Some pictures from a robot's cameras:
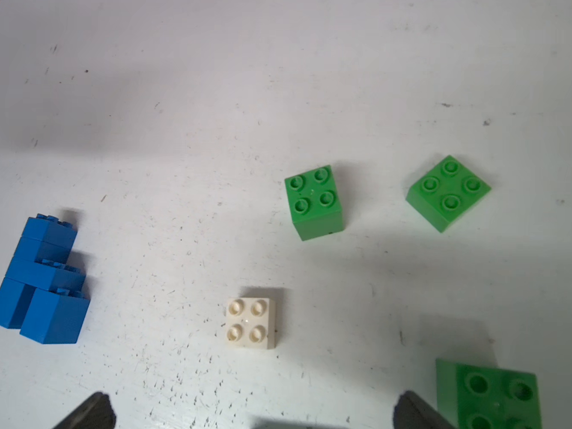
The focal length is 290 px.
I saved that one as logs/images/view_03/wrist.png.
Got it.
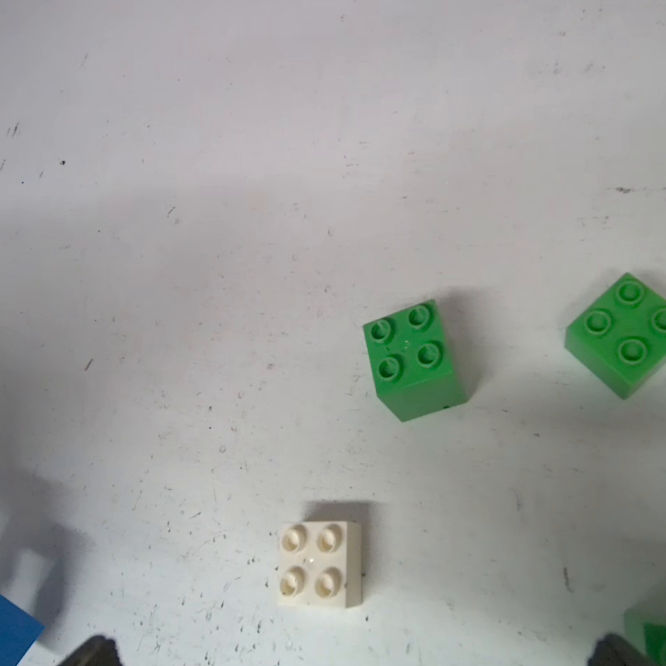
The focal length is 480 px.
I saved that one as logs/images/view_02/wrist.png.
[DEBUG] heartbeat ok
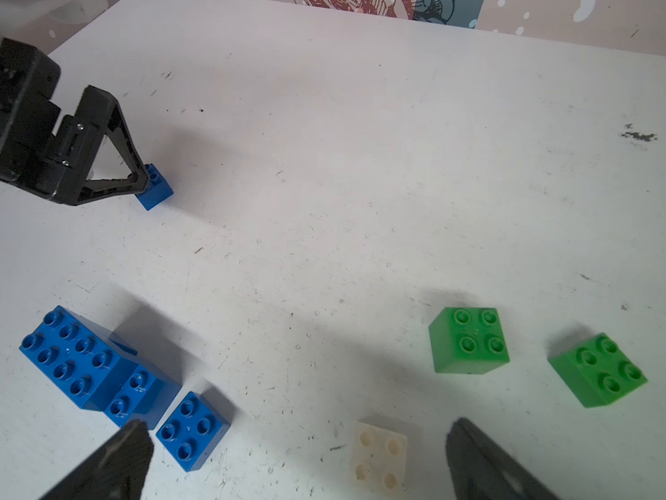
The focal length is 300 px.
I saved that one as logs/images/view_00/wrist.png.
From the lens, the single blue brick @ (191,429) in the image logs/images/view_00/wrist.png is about 19 centimeters away.
